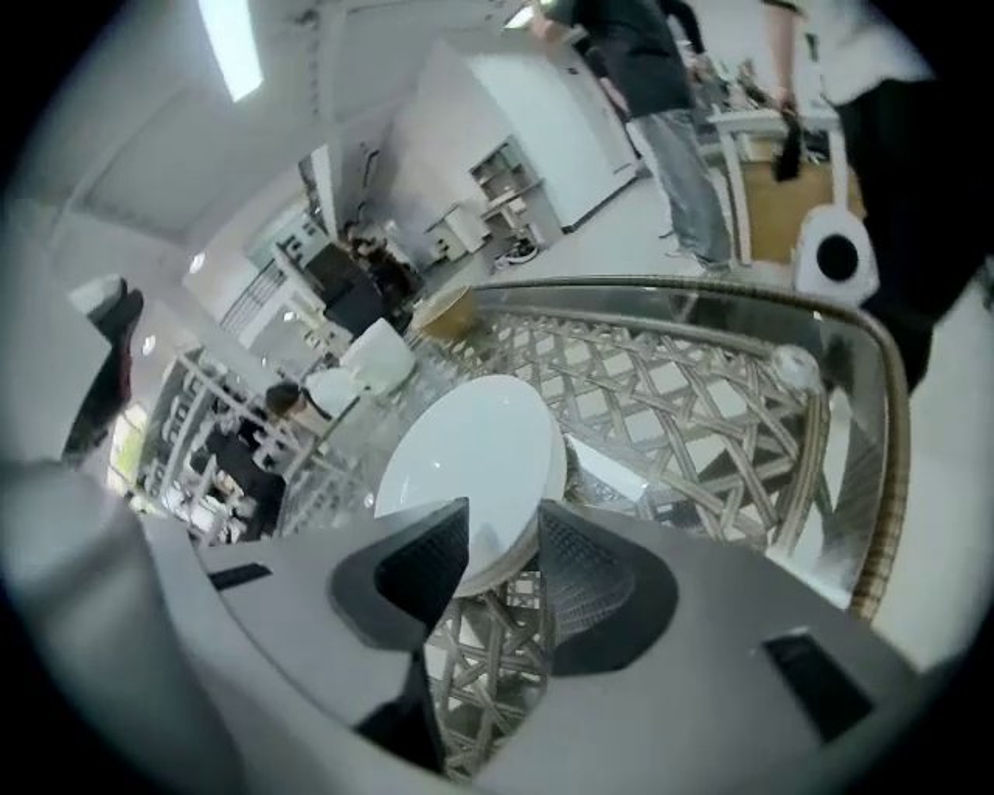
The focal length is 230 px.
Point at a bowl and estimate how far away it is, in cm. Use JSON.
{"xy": [446, 315], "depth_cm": 32.2}
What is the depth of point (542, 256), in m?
2.408
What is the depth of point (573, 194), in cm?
231.2
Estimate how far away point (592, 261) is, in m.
1.727
